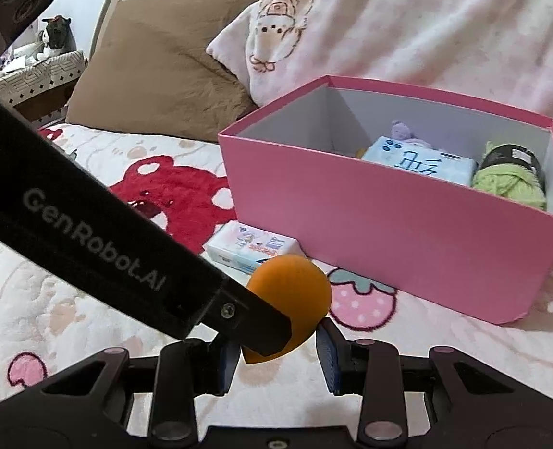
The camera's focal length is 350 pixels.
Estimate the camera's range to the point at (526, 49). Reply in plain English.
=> 0.288 m, roughly.
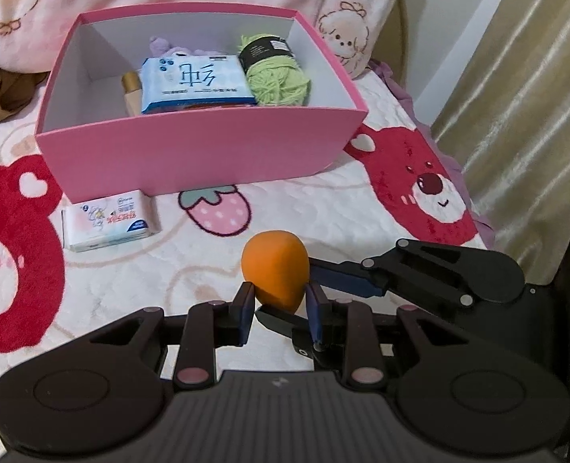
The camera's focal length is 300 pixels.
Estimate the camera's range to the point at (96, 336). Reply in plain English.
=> 0.070 m, roughly.
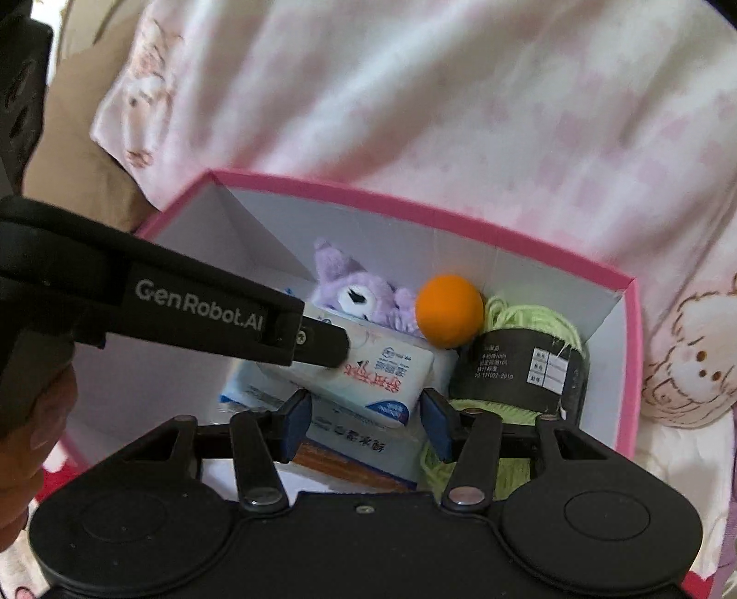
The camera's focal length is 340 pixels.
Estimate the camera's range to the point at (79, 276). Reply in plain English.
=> 0.045 m, roughly.
